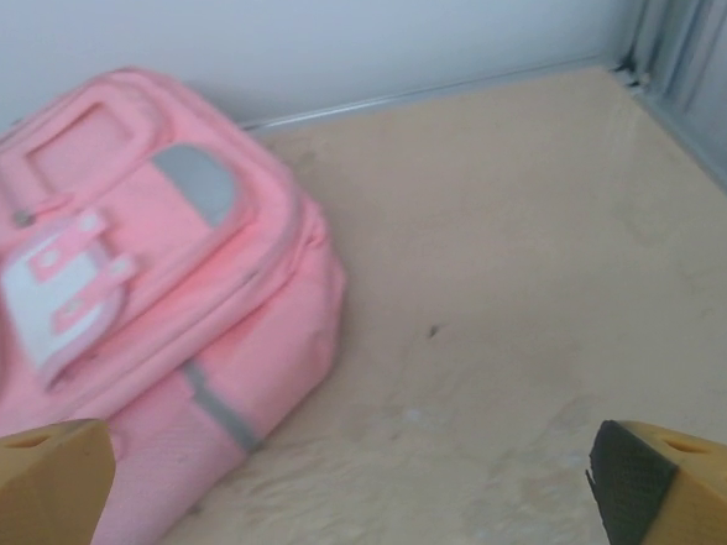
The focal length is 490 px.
### How far off is the bag at pixel 118,308 from whoever took this picture, in m?
Roughly 0.263 m

### From where this photo was taken, how far away is the spot at pixel 203,132, in m?
Roughly 0.357 m

### What depth would a depth sensor at the camera report for the spot at pixel 552,475, in m?
Roughly 0.238 m

### Camera distance of the spot at pixel 256,223, in m?
Roughly 0.298 m

### Please give distance of the spot at pixel 256,223 from the spot at pixel 451,156. Report lengths in m.
Roughly 0.184 m

### Could you estimate how far the spot at pixel 675,63 is from the camera, in m?
Roughly 0.450 m

### Which of these two is further from the camera: the spot at pixel 451,156, the spot at pixel 95,509?
The spot at pixel 451,156

### How far is the spot at pixel 218,134 from me, looking through this camera, in m?
Roughly 0.353 m

